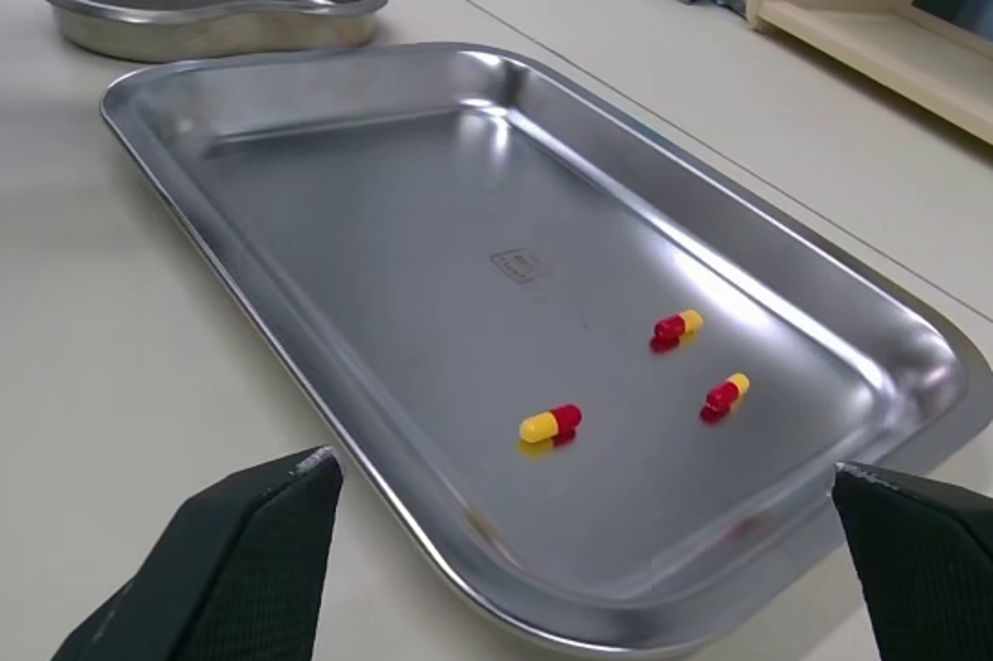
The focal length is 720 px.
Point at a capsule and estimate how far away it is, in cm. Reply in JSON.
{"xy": [544, 425], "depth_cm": 20.7}
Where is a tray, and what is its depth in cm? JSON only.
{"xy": [457, 241], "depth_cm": 27.8}
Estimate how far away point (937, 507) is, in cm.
8.0
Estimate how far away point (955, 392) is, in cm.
23.1
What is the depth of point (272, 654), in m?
0.07
